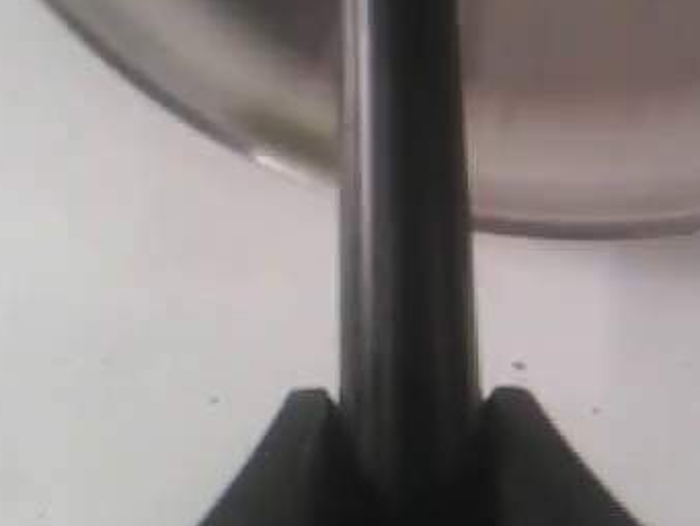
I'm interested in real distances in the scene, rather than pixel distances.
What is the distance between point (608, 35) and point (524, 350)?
0.204 feet

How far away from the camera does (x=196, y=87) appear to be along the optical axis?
196 mm

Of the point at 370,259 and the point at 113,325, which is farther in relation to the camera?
the point at 113,325

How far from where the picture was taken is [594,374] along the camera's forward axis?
0.631ft

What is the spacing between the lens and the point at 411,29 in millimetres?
110

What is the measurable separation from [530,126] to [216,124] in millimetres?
60

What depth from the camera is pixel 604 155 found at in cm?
18.7

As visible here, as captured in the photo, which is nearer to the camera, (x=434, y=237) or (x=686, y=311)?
(x=434, y=237)

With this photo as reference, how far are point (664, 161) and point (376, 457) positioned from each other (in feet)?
0.354

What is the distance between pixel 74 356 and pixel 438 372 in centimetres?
12.4

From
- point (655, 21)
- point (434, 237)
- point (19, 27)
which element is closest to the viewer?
point (434, 237)

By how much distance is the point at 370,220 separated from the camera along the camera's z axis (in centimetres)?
10.6

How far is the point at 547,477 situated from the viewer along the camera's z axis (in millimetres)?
99

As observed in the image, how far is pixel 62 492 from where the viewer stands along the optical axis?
0.680 ft

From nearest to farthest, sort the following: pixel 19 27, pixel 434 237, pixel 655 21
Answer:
pixel 434 237 < pixel 655 21 < pixel 19 27

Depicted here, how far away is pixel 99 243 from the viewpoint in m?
0.207

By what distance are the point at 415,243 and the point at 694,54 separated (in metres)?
0.107

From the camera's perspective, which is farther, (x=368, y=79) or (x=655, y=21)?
(x=655, y=21)

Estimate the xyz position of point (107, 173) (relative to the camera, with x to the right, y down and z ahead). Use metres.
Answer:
(-0.049, -0.018, 0.207)

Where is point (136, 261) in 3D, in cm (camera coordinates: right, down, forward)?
(-4.3, 0.0, 20.6)

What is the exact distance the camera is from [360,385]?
103 mm

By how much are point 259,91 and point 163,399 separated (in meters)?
0.064

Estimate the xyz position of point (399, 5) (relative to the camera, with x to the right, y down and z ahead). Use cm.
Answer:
(0.5, -2.8, 11.0)
